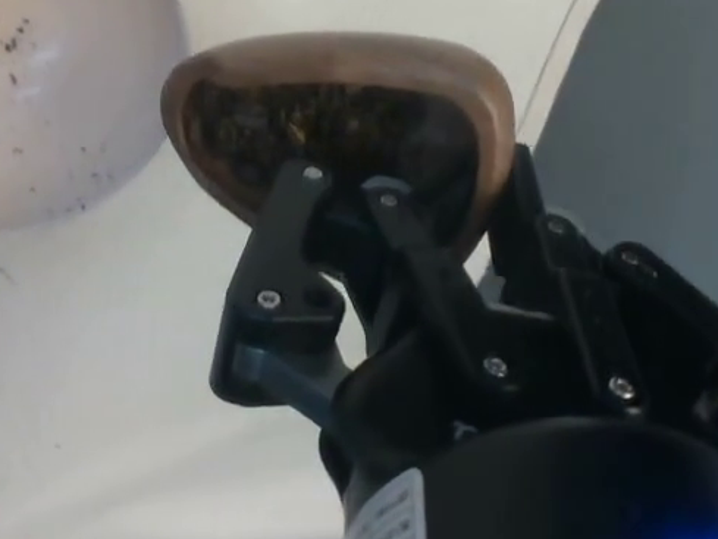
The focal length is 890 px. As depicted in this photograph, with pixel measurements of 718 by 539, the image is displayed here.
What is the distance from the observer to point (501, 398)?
0.427 ft

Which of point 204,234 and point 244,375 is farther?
point 204,234

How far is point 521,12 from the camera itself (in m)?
0.439

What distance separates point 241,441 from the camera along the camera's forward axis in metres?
0.536

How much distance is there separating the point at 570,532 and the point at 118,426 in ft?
1.311

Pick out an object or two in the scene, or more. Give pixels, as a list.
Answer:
- cup (338, 125)

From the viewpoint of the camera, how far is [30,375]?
417 millimetres

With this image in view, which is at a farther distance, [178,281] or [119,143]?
[178,281]

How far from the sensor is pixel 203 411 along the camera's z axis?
50.0 centimetres

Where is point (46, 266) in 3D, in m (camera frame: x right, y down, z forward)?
(-0.134, -0.001, 0.385)

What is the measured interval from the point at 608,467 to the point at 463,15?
341mm

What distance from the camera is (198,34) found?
0.356m

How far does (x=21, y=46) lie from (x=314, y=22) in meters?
0.120

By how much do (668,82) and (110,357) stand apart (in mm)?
844

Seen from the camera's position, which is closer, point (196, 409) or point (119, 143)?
point (119, 143)

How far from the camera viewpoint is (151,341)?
0.445 metres

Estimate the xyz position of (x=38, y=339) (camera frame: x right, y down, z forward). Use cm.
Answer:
(-14.5, 3.2, 40.7)

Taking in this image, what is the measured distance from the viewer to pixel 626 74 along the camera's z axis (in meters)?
1.111
